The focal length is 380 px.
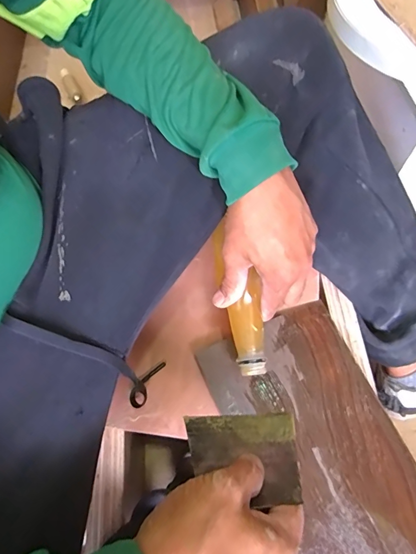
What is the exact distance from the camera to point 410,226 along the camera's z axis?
0.471 m

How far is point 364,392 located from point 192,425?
0.207 metres

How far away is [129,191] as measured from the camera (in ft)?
1.170

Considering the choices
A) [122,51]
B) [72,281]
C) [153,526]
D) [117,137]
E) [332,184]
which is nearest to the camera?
[153,526]

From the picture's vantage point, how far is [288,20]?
40.1cm

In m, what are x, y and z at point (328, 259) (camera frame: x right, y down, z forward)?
(0.148, -0.022, 0.466)

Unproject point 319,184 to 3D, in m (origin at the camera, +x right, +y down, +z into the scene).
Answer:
(0.128, -0.107, 0.436)

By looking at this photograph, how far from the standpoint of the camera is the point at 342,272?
0.467 metres

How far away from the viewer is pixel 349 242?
1.458ft

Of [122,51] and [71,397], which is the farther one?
[122,51]

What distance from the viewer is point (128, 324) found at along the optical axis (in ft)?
0.999

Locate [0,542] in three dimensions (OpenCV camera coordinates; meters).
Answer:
(-0.124, 0.159, 0.227)

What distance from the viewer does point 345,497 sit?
15.04 inches

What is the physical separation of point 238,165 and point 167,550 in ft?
0.889

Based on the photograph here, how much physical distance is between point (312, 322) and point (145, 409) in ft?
0.723

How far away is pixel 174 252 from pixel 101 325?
0.088 meters

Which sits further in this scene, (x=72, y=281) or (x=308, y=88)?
(x=308, y=88)

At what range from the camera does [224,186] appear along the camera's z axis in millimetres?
338

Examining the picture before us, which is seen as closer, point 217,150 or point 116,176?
point 217,150

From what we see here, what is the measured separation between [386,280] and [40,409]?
0.408 meters

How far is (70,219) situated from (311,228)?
0.221 m

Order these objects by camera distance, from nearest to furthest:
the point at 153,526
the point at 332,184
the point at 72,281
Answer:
the point at 153,526
the point at 72,281
the point at 332,184

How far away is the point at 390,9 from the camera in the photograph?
0.411m
